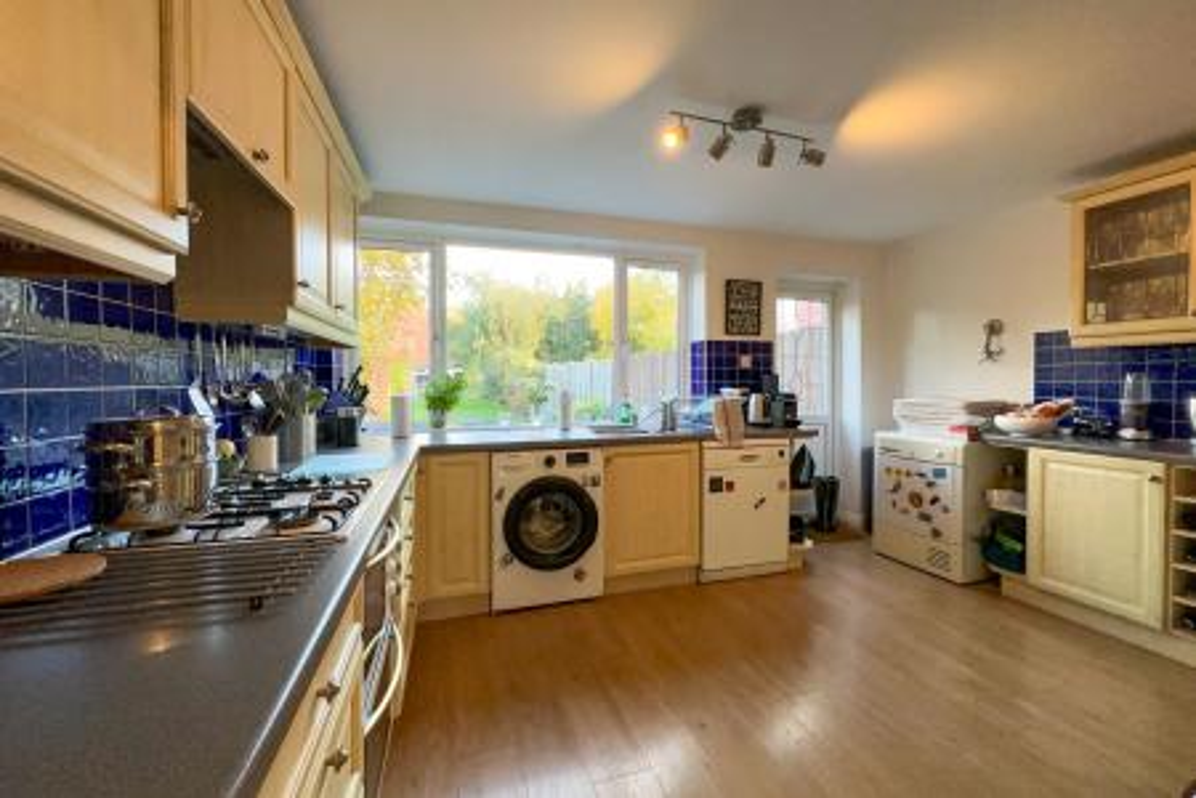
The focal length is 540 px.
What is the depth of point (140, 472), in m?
0.94
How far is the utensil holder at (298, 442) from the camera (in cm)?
201.0
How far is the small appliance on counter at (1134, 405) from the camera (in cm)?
258.8
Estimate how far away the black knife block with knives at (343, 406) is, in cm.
244.5
